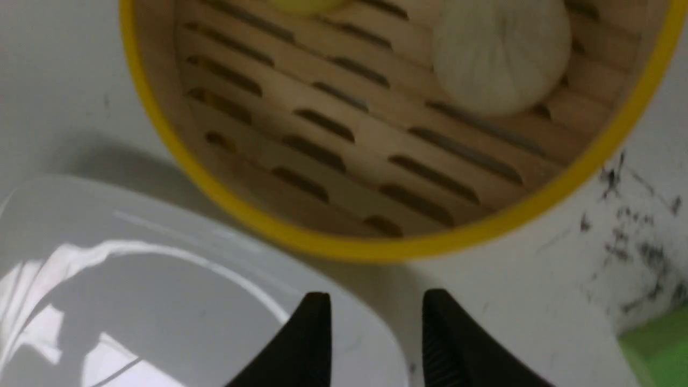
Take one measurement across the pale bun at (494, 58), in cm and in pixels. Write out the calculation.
Physical size: about 5.6 cm
Edges: (432, 58), (568, 58)
Size in the image = 568 - 432 = 136 px
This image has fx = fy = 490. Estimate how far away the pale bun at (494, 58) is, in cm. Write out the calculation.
Depth = focal length * physical size / size in the image = 490 * 5.6 / 136 = 20.2 cm
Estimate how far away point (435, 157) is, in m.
0.214
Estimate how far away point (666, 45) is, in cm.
16.6
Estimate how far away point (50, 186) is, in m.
0.292
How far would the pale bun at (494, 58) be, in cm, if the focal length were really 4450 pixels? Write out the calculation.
Depth = focal length * physical size / size in the image = 4450 * 5.6 / 136 = 183.2 cm
